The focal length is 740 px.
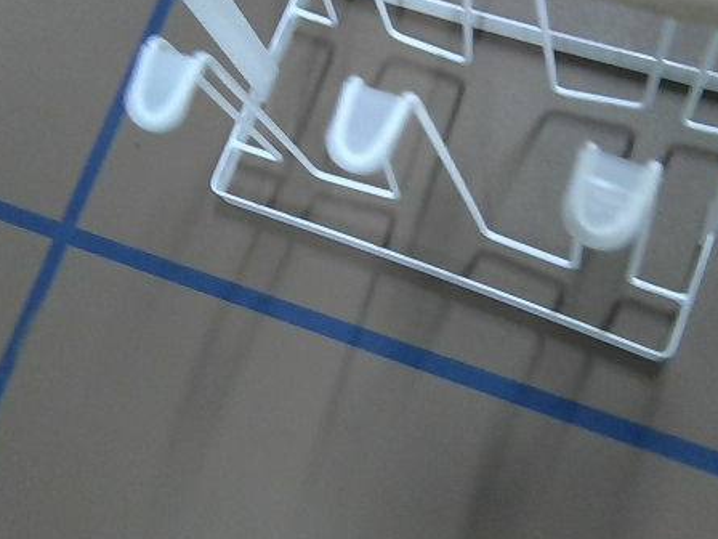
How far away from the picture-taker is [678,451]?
1.029 feet

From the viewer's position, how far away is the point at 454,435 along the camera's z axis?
0.334 metres

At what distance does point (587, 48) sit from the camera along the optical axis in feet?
1.164

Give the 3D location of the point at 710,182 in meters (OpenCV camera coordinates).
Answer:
(0.160, -0.040, 0.333)

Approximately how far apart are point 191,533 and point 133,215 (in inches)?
6.33

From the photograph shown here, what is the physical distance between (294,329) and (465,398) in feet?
0.288

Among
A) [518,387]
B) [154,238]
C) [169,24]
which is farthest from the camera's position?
[169,24]

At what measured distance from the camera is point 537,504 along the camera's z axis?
321 millimetres

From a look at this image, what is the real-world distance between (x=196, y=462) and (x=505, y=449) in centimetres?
14.5

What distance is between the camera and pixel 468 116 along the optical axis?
36.2 cm

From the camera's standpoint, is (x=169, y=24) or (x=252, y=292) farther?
(x=169, y=24)

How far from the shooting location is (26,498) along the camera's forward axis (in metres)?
0.370

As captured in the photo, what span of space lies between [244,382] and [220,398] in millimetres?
14

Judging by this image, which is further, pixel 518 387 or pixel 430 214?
pixel 430 214

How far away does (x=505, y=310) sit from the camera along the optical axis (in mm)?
340

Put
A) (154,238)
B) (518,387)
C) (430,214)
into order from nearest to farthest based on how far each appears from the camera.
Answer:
(518,387), (430,214), (154,238)

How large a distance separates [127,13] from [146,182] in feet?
0.339

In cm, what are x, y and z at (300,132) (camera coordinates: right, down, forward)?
(-3.0, -7.0, 37.8)

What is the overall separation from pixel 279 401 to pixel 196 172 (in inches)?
5.02

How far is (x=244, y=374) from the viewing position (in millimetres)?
360

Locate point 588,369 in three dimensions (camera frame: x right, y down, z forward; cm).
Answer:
(10.2, 4.4, 32.8)

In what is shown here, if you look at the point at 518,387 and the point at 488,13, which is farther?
the point at 488,13

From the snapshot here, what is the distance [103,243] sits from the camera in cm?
39.0
